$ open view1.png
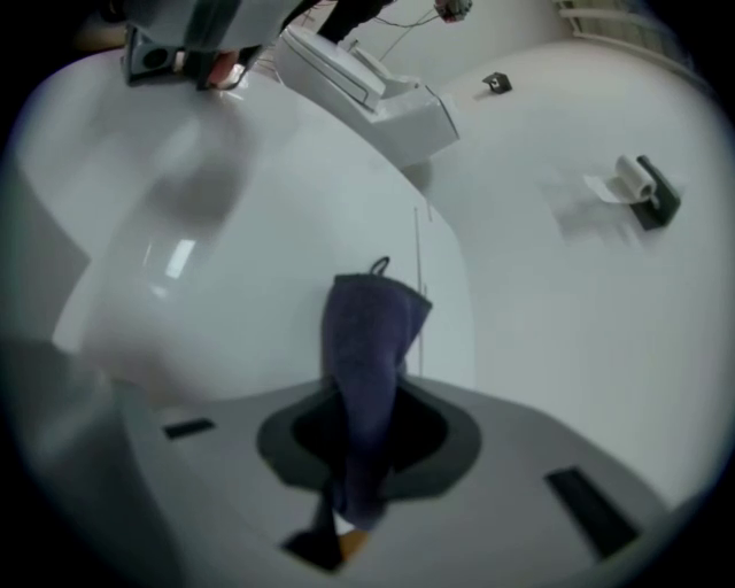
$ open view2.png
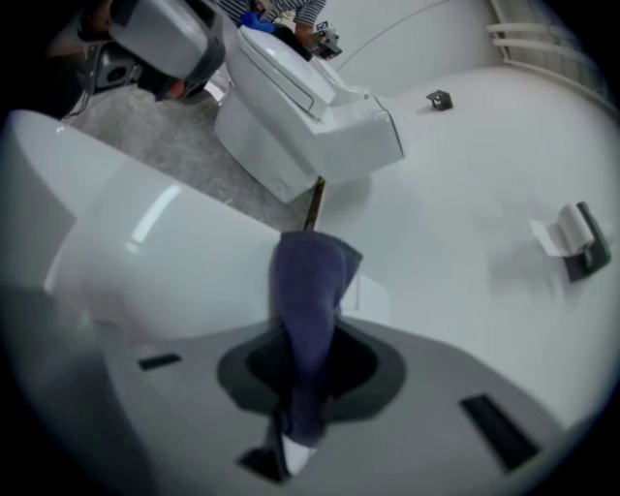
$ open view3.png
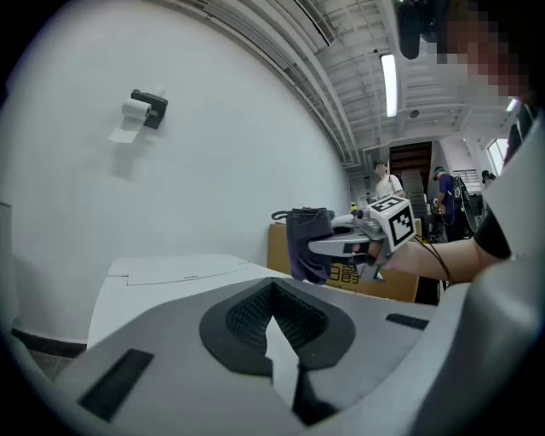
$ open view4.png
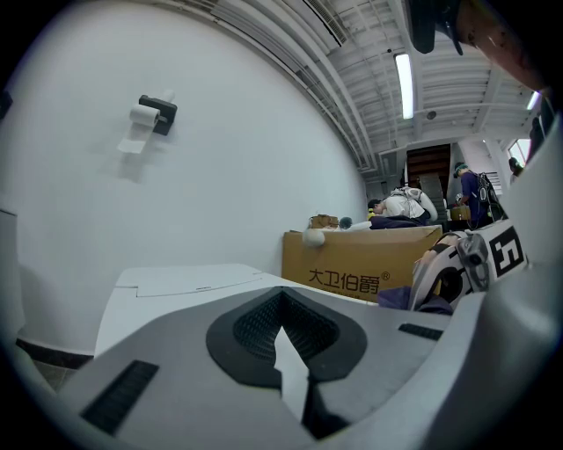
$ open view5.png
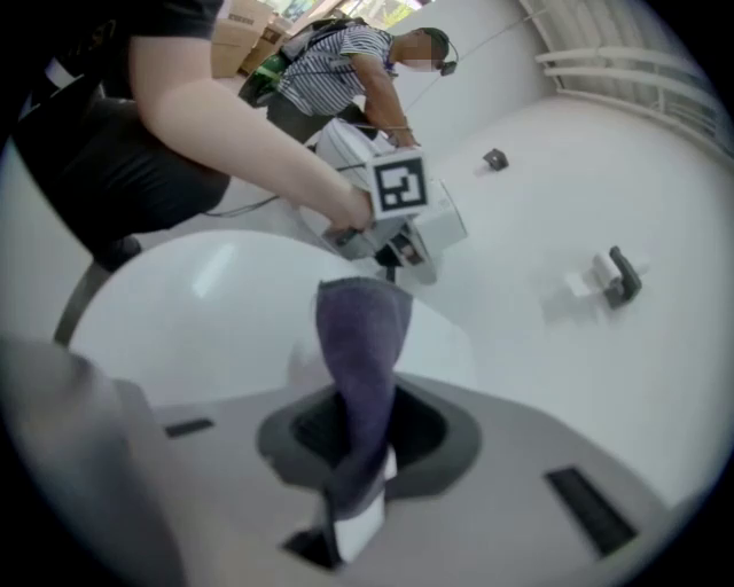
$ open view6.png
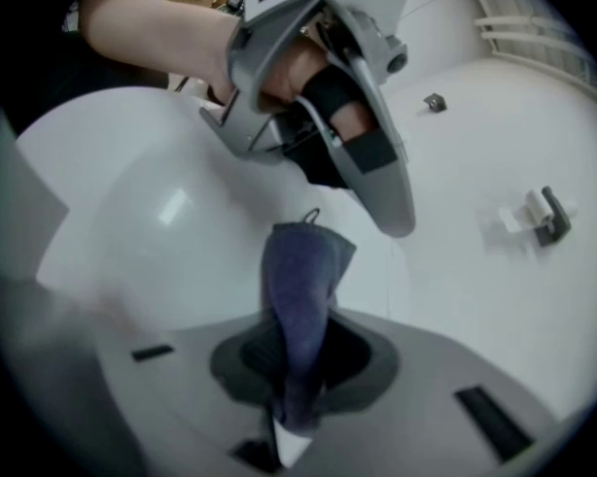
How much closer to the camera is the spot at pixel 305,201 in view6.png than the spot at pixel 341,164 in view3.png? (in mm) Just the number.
2720
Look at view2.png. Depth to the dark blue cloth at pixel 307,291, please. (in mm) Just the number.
87
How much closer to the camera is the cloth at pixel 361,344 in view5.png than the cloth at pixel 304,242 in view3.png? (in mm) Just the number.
126
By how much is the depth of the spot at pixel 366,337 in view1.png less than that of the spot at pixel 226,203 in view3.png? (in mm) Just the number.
558
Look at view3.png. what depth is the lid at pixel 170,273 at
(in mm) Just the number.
236
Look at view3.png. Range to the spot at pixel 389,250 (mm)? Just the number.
161
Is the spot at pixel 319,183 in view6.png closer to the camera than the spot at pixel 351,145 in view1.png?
yes
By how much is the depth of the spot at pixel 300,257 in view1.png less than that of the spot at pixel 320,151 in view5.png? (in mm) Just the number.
439
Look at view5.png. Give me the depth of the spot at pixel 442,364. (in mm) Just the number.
318
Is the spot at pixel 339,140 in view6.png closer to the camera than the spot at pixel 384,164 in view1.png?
yes
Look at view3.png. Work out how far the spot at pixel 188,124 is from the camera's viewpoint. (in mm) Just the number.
485
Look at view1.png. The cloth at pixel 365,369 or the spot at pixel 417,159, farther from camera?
spot at pixel 417,159
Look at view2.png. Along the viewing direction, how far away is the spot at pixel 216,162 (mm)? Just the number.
516
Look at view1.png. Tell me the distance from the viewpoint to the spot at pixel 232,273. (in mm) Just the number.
72
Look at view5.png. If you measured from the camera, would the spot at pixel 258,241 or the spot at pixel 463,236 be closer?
spot at pixel 258,241
